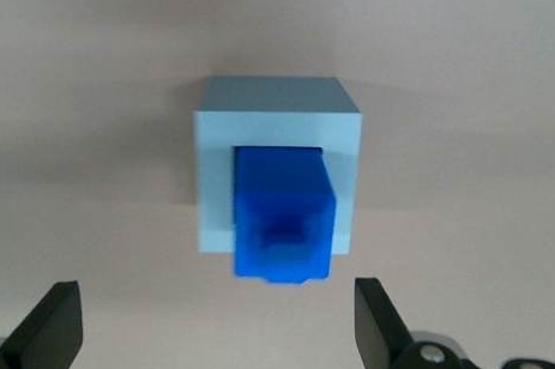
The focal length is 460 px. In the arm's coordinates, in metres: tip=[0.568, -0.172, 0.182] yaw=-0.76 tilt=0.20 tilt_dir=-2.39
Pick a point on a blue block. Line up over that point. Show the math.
Blue block: pixel (284, 194)
Going straight down, the gripper lands at: (233, 177)
Error right in the picture ≈ 0.024 m
Error up in the picture ≈ -0.001 m
Picture right, in the arm's axes = (cos(yaw), sin(yaw)) = (cos(-0.76), sin(-0.76)) = (0.725, -0.689)
Picture up, in the arm's axes = (-sin(yaw), cos(yaw)) = (0.689, 0.725)
Move = error right · picture right + error up · picture up = 0.024 · (0.725, -0.689) + (-0.001) · (0.689, 0.725) = (0.017, -0.017) m
Goal = tip + move = (0.568, -0.172) + (0.017, -0.017) = (0.585, -0.189) m
Distance to move = √(0.017² + (-0.017)²) = 0.024 m
Lined up before the move (within 0.02 m)? 0.024 ≥ 0.02, so no
